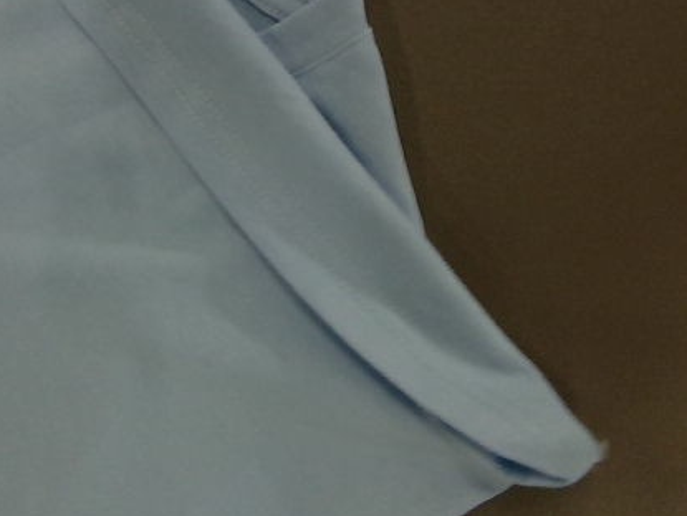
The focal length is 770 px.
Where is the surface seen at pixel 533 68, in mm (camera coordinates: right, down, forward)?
(56, -56, 230)

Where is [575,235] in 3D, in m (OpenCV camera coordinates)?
(0.069, -0.007, 0.234)

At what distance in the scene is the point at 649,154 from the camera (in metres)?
0.228

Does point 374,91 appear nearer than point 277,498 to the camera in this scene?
Yes

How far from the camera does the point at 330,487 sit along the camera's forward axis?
256 millimetres

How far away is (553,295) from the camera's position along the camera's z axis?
9.37 inches

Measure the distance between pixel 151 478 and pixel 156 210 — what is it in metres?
0.093

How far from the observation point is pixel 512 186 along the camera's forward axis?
0.773 feet

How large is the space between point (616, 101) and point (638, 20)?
0.077 ft

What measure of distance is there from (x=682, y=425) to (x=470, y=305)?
0.229 feet

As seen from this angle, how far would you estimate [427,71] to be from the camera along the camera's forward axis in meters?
0.236

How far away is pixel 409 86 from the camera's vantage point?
0.778ft

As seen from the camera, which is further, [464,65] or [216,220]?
[216,220]

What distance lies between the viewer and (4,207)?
26.6 centimetres

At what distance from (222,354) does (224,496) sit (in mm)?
48

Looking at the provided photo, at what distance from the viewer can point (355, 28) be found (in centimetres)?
23.8

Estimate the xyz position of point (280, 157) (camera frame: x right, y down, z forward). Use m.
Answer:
(-0.020, -0.032, 0.245)

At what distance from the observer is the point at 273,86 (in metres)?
0.242

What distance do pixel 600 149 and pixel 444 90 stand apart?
4.9cm

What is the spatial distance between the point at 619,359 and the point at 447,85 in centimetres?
9.7

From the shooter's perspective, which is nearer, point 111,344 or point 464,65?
point 464,65
